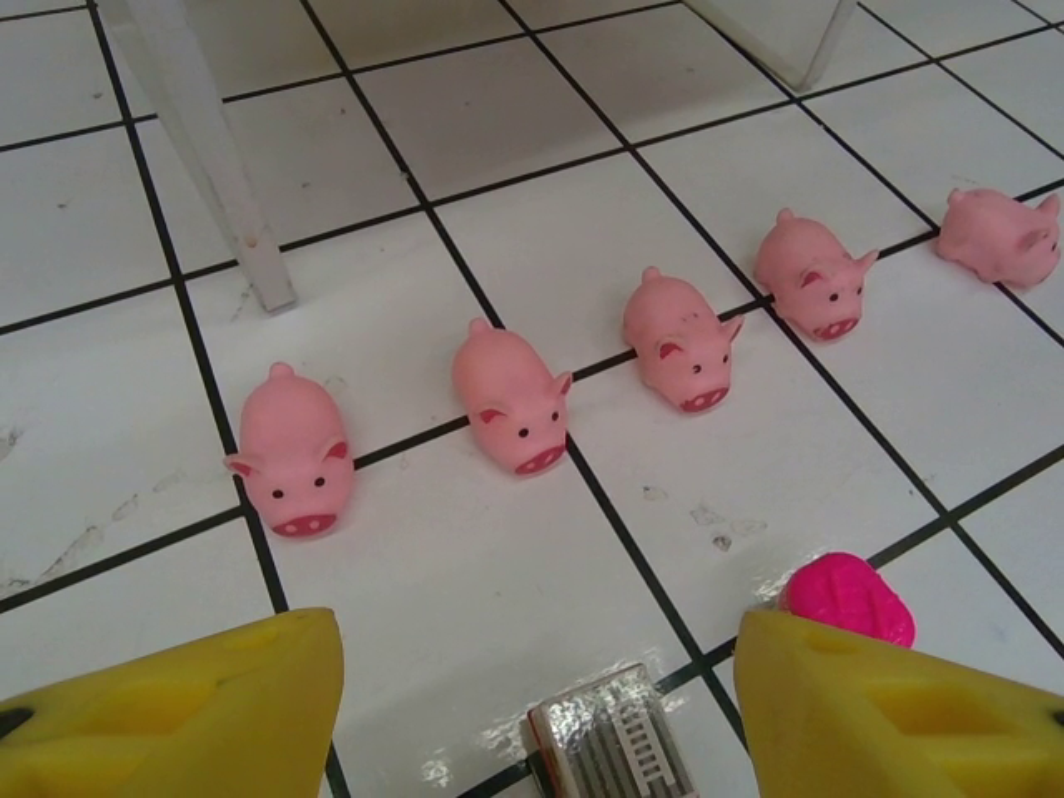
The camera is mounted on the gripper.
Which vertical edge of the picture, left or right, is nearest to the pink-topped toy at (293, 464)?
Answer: left
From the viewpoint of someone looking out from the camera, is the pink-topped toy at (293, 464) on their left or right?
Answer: left
